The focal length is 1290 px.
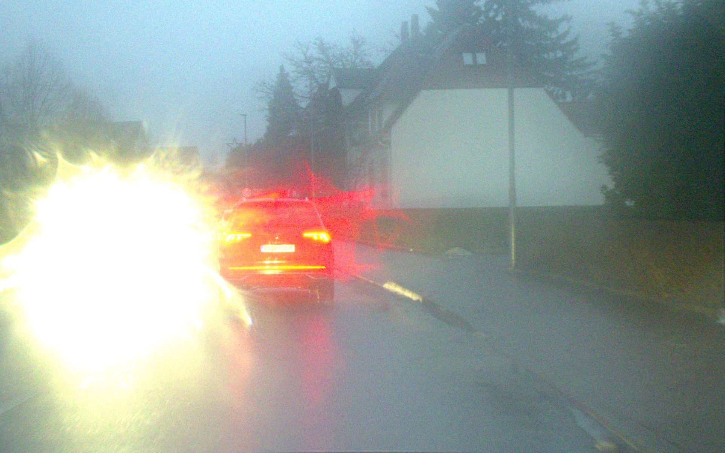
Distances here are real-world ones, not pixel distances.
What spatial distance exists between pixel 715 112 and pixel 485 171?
4703 centimetres

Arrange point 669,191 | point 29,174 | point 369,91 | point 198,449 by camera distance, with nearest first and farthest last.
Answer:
1. point 198,449
2. point 669,191
3. point 29,174
4. point 369,91

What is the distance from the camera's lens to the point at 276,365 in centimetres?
1916

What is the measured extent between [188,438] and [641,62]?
366 inches

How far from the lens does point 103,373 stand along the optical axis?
1203 centimetres

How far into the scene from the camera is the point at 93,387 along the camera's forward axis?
11.1 meters

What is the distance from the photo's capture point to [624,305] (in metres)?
18.4

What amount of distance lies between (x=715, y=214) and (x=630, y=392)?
342 inches

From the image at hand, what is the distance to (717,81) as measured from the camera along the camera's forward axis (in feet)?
49.3

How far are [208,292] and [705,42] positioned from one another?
26.1ft

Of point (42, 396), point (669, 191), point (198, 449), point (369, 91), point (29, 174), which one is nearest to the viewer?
point (198, 449)

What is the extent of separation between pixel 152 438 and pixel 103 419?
76cm

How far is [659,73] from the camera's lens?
15.8 meters

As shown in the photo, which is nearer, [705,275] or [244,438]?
[244,438]

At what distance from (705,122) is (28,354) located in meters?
8.25

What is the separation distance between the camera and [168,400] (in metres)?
10.4

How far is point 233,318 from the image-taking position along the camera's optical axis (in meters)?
18.9

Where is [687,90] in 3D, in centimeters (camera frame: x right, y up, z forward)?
(395, 157, 1562)

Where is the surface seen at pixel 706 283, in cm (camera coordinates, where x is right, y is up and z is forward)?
(412, -73, 1538)

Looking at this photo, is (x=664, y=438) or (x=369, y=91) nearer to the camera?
(x=664, y=438)

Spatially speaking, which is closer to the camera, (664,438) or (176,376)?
(664,438)

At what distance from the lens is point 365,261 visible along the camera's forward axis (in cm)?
1928

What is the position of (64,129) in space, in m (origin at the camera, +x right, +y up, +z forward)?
(-15.54, 4.83, 68.04)
